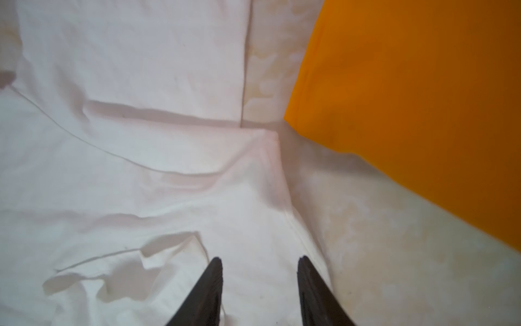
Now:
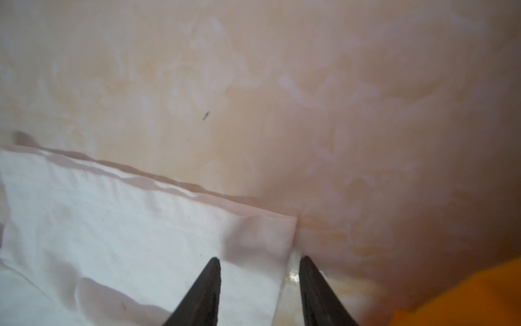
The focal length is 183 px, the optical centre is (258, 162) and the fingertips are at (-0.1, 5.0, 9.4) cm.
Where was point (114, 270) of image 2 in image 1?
[116, 83]
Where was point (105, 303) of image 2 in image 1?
[108, 118]
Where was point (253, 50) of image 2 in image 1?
out of view
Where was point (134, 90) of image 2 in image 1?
out of view
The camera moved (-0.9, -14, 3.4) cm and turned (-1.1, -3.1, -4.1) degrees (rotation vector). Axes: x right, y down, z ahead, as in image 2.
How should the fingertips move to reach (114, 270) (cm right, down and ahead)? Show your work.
In image 1: (116, 83)
Lens distortion: small
Corrected for the turn = (116, 83) rotated by (1.1, 3.1, 4.1) degrees = (136, 73)
Shift in y = 73 - 270 = -197 px
Pixels from centre = 73 - 162 = -89 px
Depth = (focal length × move down - pixels from centre × move ahead) / shift = (183 × (-14) - (-89) × 3.4) / (-197) = (-2562 - (-302.6)) / (-197) = -2259.4 / (-197) = 11.5 cm
Right of the camera ≈ -9.1 cm
Down from the camera ≈ 6.4 cm
From the fingertips = (right, down, depth) - fingertips = (-9.1, 6.4, 11.5) - (-0.1, 5.0, 9.4) = (-9.0, 1.4, 2.1) cm
If I closed now, would that point be between the fingertips? no
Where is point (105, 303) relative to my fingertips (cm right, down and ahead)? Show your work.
In image 1: (108, 118)
Lens distortion: small
Corrected for the turn = (108, 118) rotated by (1.1, 3.1, 4.1) degrees = (127, 106)
Shift in y = 106 - 303 = -197 px
Pixels from centre = 106 - 162 = -56 px
Depth = (focal length × move down - pixels from centre × move ahead) / shift = (183 × (-14) - (-56) × 3.4) / (-197) = (-2562 - (-190.4)) / (-197) = -2371.6 / (-197) = 12.0 cm
Right of the camera ≈ -10.1 cm
Down from the camera ≈ 8.7 cm
From the fingertips = (right, down, depth) - fingertips = (-10.1, 8.7, 12.0) - (-0.1, 5.0, 9.4) = (-10.0, 3.7, 2.6) cm
If I closed now, would that point be between the fingertips? no
